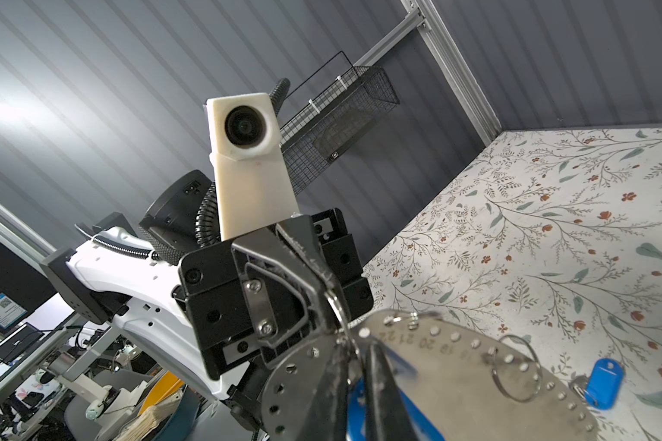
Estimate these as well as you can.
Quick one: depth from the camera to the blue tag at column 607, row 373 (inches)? 11.2
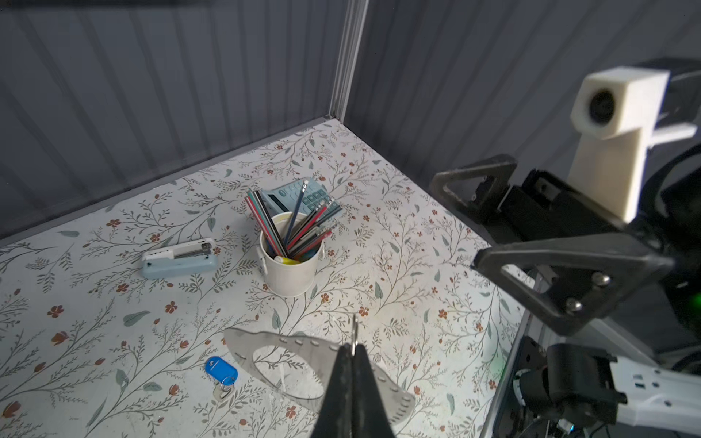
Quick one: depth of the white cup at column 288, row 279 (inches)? 14.9
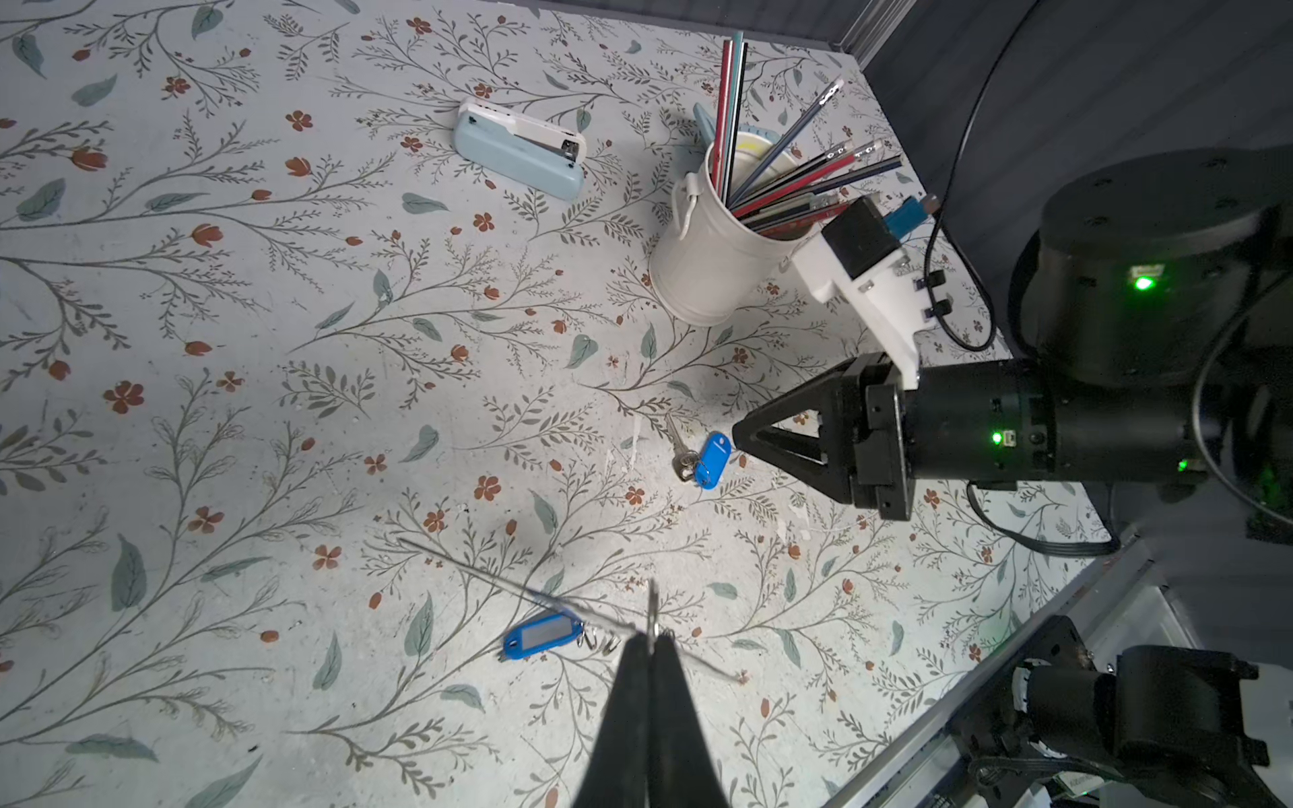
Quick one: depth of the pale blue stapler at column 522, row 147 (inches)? 14.4
